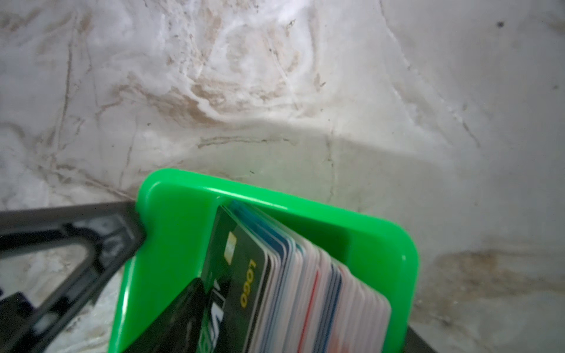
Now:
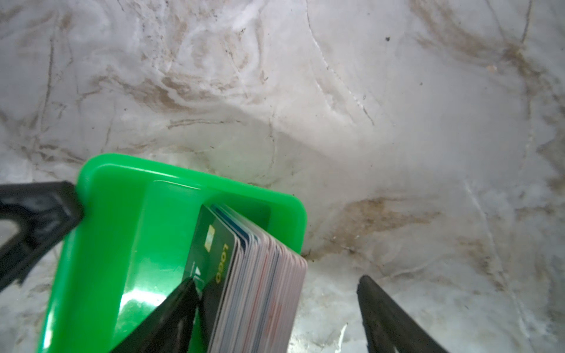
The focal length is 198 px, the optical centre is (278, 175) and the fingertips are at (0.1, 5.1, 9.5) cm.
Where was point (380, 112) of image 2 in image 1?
[489, 128]
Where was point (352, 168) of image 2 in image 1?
[447, 207]
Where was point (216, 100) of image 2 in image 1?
[258, 112]
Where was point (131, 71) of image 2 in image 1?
[155, 78]
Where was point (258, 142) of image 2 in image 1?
[312, 167]
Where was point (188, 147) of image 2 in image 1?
[223, 171]
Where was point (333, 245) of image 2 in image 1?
[418, 311]
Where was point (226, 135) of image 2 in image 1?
[270, 157]
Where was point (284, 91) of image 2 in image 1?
[348, 100]
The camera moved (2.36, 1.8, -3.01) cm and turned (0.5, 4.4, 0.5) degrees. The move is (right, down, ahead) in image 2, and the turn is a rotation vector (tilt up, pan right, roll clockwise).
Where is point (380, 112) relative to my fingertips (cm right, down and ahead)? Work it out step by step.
In image 1: (489, 128)
Lens distortion: small
Corrected for the turn = (489, 128) rotated by (-0.5, -4.4, -0.5) degrees = (458, 132)
Disparity in x = 458 − 380 = 78 px
Pixels from centre = 458 − 278 = 180 px
Depth = (focal length × move right − pixels from centre × move ahead) ÷ disparity = (198 × 2.36 − 180 × (-3.01)) ÷ 78 = (467.28 − (-541.8)) ÷ 78 = 1009.08 ÷ 78 = 12.9 cm
Right of the camera ≈ 6.7 cm
Down from the camera ≈ -3.8 cm
From the fingertips = (right, down, depth) − fingertips = (6.7, -3.8, 12.9) − (0.1, 5.1, 9.5) = (6.6, -8.9, 3.4) cm
Between the fingers? no
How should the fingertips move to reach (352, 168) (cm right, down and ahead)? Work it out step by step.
In image 1: (447, 207)
Lens distortion: small
Corrected for the turn = (447, 207) rotated by (-0.5, -4.4, -0.5) degrees = (423, 206)
Disparity in x = 423 − 352 = 71 px
Pixels from centre = 423 − 278 = 145 px
Depth = (focal length × move right − pixels from centre × move ahead) ÷ disparity = (198 × 2.36 − 145 × (-3.01)) ÷ 71 = (467.28 − (-436.45)) ÷ 71 = 903.73 ÷ 71 = 12.7 cm
Right of the camera = (x − centre x) × depth ÷ focal length = (352 − 278) × 12.7 ÷ 198 = 4.7 cm
Down from the camera = (y − centre y) × depth ÷ focal length = (168 − 175) × 12.7 ÷ 198 = -0.4 cm
From the fingertips = (right, down, depth) − fingertips = (4.7, -0.4, 12.7) − (0.1, 5.1, 9.5) = (4.6, -5.5, 3.2) cm
Between the fingers? no
